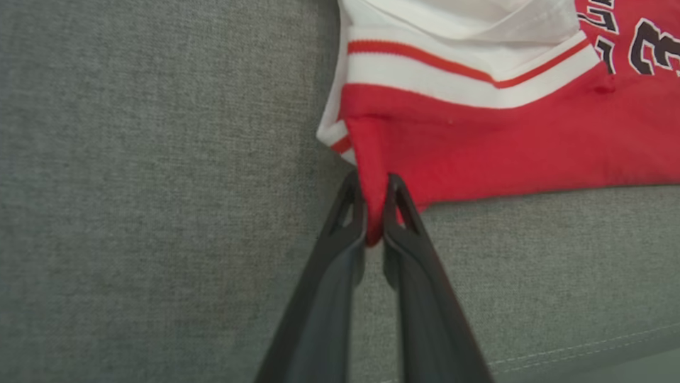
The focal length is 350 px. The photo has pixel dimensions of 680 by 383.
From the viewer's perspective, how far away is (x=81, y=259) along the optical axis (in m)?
0.10

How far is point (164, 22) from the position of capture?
11.3cm

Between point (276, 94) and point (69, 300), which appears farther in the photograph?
point (276, 94)

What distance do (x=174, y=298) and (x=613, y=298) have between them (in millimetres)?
198

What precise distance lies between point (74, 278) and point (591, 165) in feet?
0.68

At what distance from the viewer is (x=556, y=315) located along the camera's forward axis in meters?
0.15

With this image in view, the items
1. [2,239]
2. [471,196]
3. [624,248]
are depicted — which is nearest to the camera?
[2,239]

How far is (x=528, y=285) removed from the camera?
0.489 ft

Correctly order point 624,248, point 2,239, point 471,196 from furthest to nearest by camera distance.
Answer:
point 624,248, point 471,196, point 2,239

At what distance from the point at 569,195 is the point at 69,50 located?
0.20m

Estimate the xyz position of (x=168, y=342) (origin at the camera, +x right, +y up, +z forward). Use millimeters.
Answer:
(-50, -44, 107)

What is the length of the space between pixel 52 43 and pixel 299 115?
76 millimetres

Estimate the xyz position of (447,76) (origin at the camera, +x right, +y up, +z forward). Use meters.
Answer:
(0.041, 0.044, 0.128)

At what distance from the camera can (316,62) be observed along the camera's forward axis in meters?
0.13

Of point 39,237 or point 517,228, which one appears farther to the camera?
point 517,228

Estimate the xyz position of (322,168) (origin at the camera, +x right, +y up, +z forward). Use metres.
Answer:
(-0.006, 0.008, 0.123)

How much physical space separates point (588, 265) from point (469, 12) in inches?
5.19

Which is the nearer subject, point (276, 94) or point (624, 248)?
point (276, 94)

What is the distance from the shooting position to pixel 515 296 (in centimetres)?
14.6

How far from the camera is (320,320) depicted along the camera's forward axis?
6.5 cm

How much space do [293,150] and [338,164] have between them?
0.02 m

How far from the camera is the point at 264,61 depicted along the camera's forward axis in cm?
12.2

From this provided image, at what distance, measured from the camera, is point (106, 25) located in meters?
0.11
